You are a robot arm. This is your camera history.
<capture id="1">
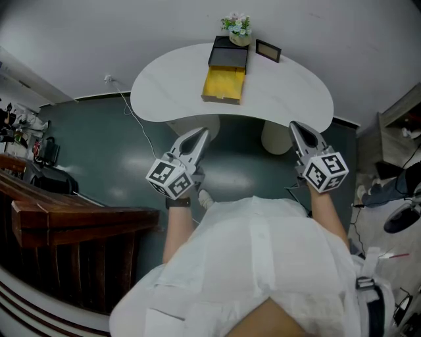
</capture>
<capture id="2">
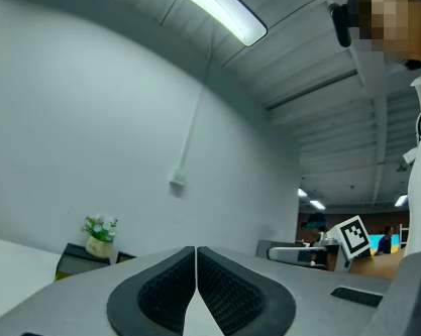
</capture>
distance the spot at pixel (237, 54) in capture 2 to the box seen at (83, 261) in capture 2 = 188.7 centimetres
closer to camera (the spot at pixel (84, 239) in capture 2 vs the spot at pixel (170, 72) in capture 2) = the spot at pixel (84, 239) in capture 2
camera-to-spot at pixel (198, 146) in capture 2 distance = 108.7 centimetres
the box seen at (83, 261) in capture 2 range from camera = 42.4 centimetres
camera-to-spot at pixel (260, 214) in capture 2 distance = 145.5 centimetres
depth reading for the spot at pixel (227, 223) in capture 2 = 116.7 centimetres
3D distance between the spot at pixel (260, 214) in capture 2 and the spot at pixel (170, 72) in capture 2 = 148.3 centimetres
